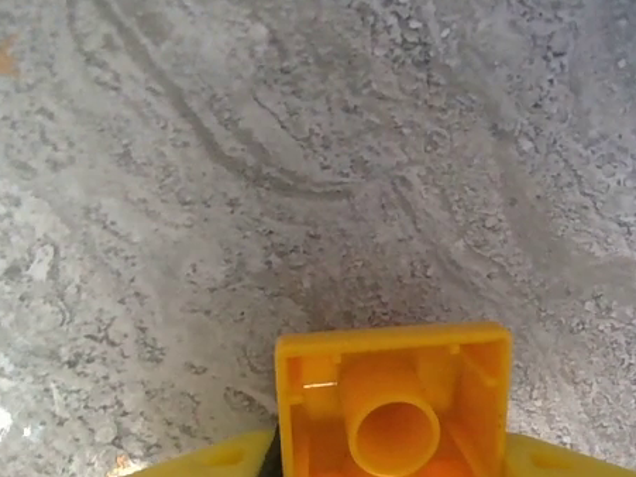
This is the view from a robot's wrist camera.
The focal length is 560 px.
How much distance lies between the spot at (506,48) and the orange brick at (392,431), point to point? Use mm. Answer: 62
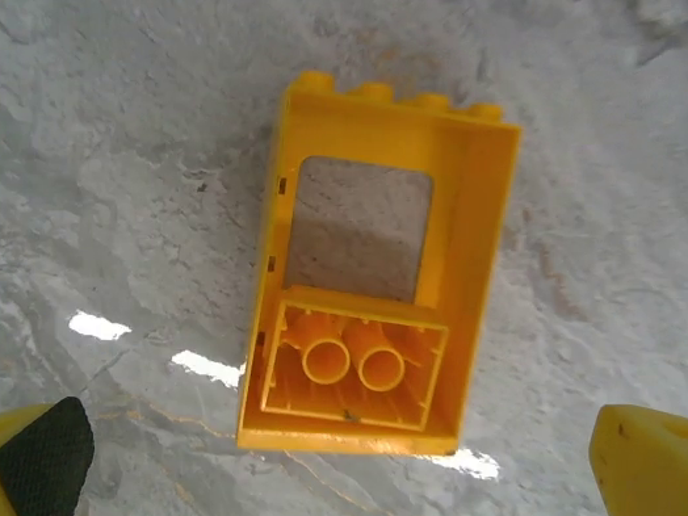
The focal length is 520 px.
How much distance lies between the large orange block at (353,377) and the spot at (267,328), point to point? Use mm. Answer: 30
